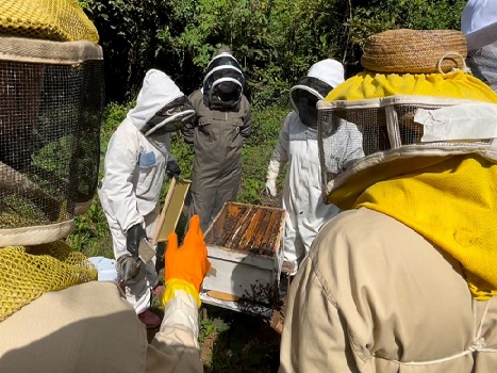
(1) i need the depth for the beekeeper's glove located at (185, 262)
Roughly is fine.
Solution: 1.2 metres.
(2) closer one? the surface at (221, 112) / the wooden beehive box located at (244, 257)
Solution: The wooden beehive box located at (244, 257).
(3) Find the distance between the surface at (337, 256) and the camera. Roughly is fine.
Solution: 0.8 metres.
(4) What is the depth value of the surface at (119, 156)? Roughly is fine.
Solution: 2.0 metres.
(5) Any idea how far the wooden beehive box located at (244, 257) is from the beekeeper's glove located at (185, 262)? Roughly is fine.
Solution: 0.7 metres.
(6) Does the surface at (407, 295) sit beyond the 2 metres mark from the camera? True or false?
Solution: False.
(7) Find the distance between the surface at (221, 112) and the surface at (407, 295). Roughly is fine.
Solution: 2.1 metres.
(8) Judging from the image, how far is the surface at (119, 156) from the surface at (337, 256)? Roughly is fine.
Solution: 1.3 metres.
